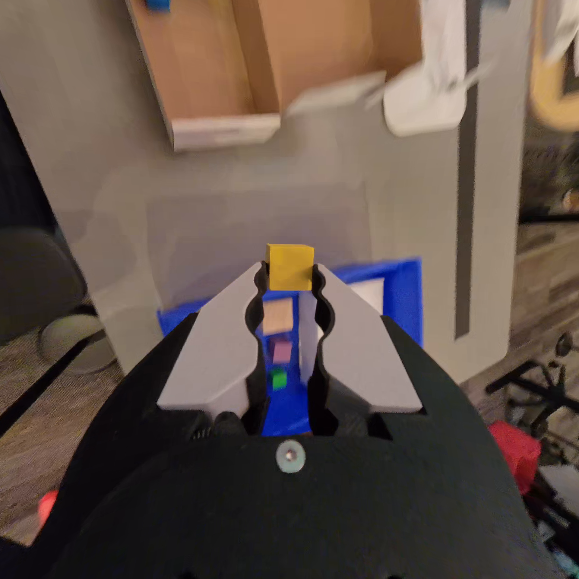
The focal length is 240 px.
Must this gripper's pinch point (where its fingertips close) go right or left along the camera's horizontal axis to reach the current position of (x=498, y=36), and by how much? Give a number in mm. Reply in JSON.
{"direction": "right", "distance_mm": 347}

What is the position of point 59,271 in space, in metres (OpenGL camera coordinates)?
(-0.182, 0.014, -0.192)

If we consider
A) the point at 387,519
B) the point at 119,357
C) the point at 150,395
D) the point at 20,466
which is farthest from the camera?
the point at 20,466

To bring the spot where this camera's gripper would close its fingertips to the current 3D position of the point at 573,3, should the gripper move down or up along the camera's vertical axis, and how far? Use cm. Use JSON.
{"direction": "up", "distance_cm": 21.7}

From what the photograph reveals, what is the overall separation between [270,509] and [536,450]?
2878 millimetres

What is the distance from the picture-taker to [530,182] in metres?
1.64

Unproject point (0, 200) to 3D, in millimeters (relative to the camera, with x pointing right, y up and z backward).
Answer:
(-269, 83, -226)

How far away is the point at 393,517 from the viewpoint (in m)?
0.04

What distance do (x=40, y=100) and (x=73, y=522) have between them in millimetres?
326

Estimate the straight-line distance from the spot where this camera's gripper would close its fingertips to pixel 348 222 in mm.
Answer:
241

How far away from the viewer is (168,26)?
0.783 feet

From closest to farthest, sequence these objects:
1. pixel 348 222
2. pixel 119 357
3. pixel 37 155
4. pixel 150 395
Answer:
pixel 150 395 < pixel 37 155 < pixel 119 357 < pixel 348 222

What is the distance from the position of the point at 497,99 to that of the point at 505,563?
638mm

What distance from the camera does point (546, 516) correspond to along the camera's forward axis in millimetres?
2027

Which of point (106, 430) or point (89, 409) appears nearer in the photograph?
point (106, 430)

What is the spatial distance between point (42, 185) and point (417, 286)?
1.327ft

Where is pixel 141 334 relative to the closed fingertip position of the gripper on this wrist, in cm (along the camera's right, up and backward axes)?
(-17.3, -6.7, -12.9)

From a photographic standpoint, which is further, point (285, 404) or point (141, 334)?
point (285, 404)

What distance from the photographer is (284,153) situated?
1.006 ft

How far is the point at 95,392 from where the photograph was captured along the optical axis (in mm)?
896

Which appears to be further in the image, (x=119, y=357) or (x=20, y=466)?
(x=20, y=466)

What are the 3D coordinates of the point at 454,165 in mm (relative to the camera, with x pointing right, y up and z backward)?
(284, 214, -420)

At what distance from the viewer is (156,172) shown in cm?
25.9

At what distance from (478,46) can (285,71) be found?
1.294 ft

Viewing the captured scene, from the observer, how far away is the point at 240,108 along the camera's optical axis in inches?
10.84

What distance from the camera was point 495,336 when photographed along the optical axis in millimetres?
570

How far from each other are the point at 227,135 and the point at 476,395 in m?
2.44
